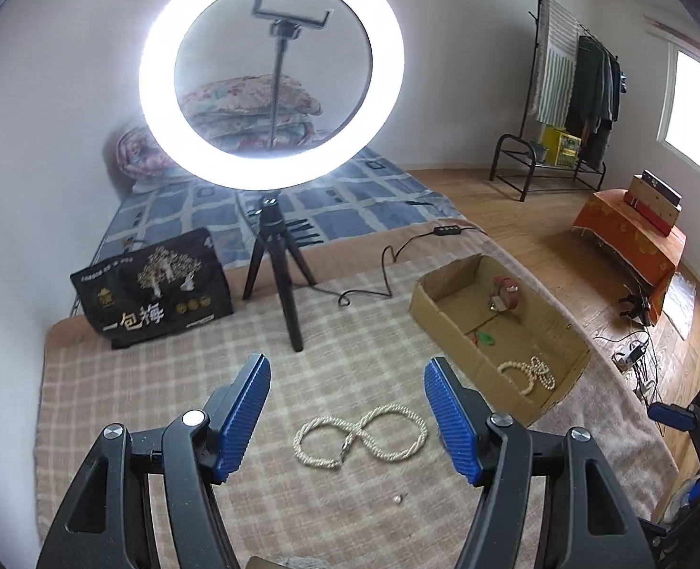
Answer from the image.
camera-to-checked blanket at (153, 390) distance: 318 mm
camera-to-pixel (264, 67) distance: 1096 mm
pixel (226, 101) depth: 755 mm
